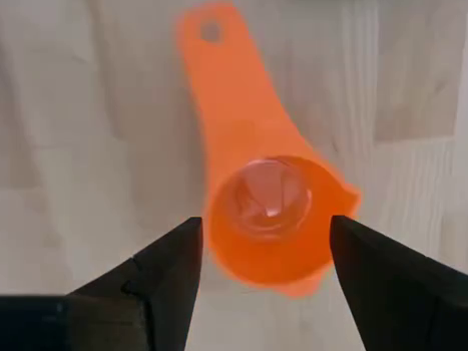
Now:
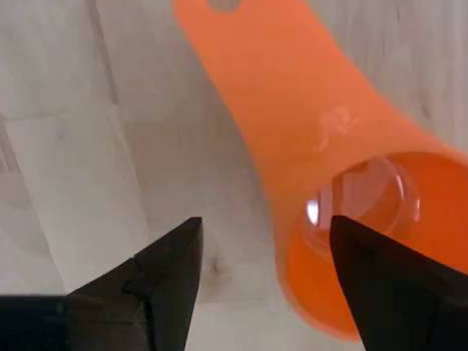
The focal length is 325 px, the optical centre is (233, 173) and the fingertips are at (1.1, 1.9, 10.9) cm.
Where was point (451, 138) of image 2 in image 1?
[353, 169]
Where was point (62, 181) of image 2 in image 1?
[75, 193]
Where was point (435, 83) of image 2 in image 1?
[339, 129]
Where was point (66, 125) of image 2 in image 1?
[80, 152]
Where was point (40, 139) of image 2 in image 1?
[60, 162]
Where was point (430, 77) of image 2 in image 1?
[336, 125]
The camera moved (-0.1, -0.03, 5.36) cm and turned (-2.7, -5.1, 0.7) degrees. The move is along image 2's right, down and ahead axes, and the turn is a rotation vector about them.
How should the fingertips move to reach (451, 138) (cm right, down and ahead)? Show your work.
Same point in image 1: (353, 169)
Lens distortion: small
Corrected for the turn = (353, 169) rotated by (2.7, 5.1, -0.7) degrees = (387, 151)
Shift in x = 387 - 451 = -64 px
Pixels from centre = 387 - 233 = 154 px
Depth = (focal length × move right - pixels from centre × move ahead) / shift = (325 × (-0.1) - 154 × 5.36) / (-64) = (-32.5 - 825.44) / (-64) = -857.94 / (-64) = 13.4 cm
Right of the camera = (x - centre x) × depth / focal length = (451 - 233) × 13.4 / 325 = 9.0 cm
Down from the camera = (y - centre y) × depth / focal length = (138 - 173) × 13.4 / 325 = -1.4 cm
From the fingertips = (right, down, depth) - fingertips = (9.0, -1.4, 13.4) - (1.1, 1.9, 10.9) = (7.9, -3.3, 2.5) cm
Between the fingers? no
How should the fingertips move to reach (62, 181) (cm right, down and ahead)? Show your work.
Same point in image 1: (75, 193)
Lens distortion: small
Corrected for the turn = (75, 193) rotated by (2.7, 5.1, -0.7) degrees = (110, 179)
Shift in x = 110 - 62 = 48 px
Pixels from centre = 110 - 233 = -123 px
Depth = (focal length × move right - pixels from centre × move ahead) / shift = (325 × (-0.1) - (-123) × 5.36) / 48 = (-32.5 - (-659.28)) / 48 = 626.78 / 48 = 13.1 cm
Right of the camera = (x - centre x) × depth / focal length = (62 - 233) × 13.1 / 325 = -6.9 cm
Down from the camera = (y - centre y) × depth / focal length = (181 - 173) × 13.1 / 325 = 0.3 cm
From the fingertips = (right, down, depth) - fingertips = (-6.9, 0.3, 13.1) - (1.1, 1.9, 10.9) = (-8.0, -1.6, 2.2) cm
Between the fingers? no
